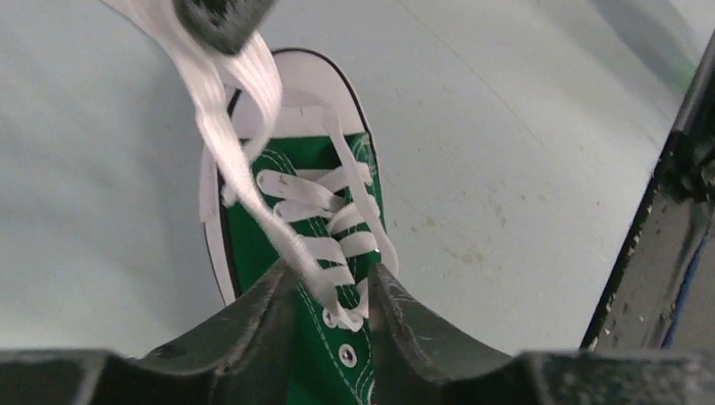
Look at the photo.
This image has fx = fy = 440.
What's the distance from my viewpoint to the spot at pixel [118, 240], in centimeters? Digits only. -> 20.4
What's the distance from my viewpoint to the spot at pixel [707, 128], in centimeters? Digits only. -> 41.4
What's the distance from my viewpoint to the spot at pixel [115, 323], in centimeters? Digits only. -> 19.5
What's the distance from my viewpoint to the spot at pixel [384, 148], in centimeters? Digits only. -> 27.8
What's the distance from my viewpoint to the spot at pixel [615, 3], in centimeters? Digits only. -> 42.2
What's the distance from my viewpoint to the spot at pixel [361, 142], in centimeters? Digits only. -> 21.9
